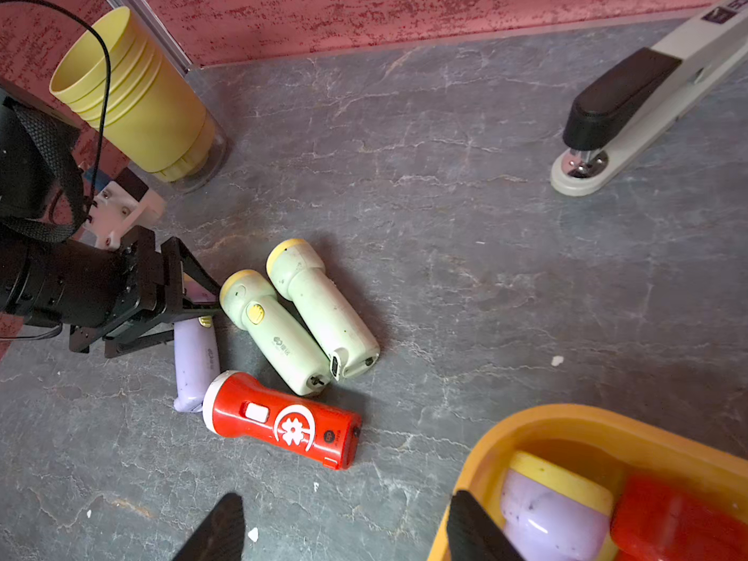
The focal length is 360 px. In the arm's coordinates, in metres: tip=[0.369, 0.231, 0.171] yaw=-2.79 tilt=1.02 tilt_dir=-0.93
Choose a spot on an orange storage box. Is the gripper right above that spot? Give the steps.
Orange storage box: at (599, 444)
Spot straight below the gripper: (449, 520)
Error right in the picture ≈ 0.081 m
Error up in the picture ≈ 0.030 m
Picture right, in the arm's axes = (cos(yaw), sin(yaw)) = (cos(-2.79), sin(-2.79)) = (-0.939, -0.344)
Picture up, in the arm's axes = (-sin(yaw), cos(yaw)) = (0.344, -0.939)
Move = error right × picture right + error up × picture up = 0.081 × (-0.939, -0.344) + 0.030 × (0.344, -0.939) = (-0.066, -0.056) m
Goal = tip + move = (0.369, 0.231) + (-0.066, -0.056) = (0.303, 0.175) m
Distance to move = √((-0.066)² + (-0.056)²) = 0.087 m
Lined up (within 0.02 m)? 0.087 ≥ 0.02, so no
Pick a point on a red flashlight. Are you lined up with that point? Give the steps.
Red flashlight: at (316, 430)
Spot straight below the gripper: (449, 520)
Error right in the picture ≈ -0.074 m
Error up in the picture ≈ 0.050 m
Picture right, in the arm's axes = (cos(yaw), sin(yaw)) = (cos(-2.79), sin(-2.79)) = (-0.939, -0.344)
Picture up, in the arm's axes = (-sin(yaw), cos(yaw)) = (0.344, -0.939)
Move = error right × picture right + error up × picture up = -0.074 × (-0.939, -0.344) + 0.050 × (0.344, -0.939) = (0.087, -0.021) m
Goal = tip + move = (0.369, 0.231) + (0.087, -0.021) = (0.456, 0.210) m
Distance to move = √(0.087² + (-0.021)²) = 0.089 m
Lined up (within 0.02 m)? 0.089 ≥ 0.02, so no
